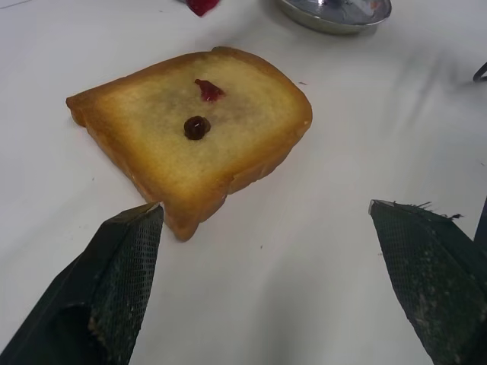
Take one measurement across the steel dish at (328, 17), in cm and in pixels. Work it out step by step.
Physical size ≈ 10.2 cm
Edge pixels: (289, 17), (388, 17)
Apparent size = 388 - 289 = 99 px
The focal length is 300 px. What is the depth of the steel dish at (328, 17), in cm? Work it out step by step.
Depth = focal length * physical size / apparent size = 300 * 10.2 / 99 = 30.9 cm
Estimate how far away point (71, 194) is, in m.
0.166
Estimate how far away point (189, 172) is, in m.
0.165
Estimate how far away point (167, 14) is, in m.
0.280
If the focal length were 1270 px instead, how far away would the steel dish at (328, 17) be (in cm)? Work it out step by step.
Depth = focal length * physical size / apparent size = 1270 * 10.2 / 99 = 130.8 cm
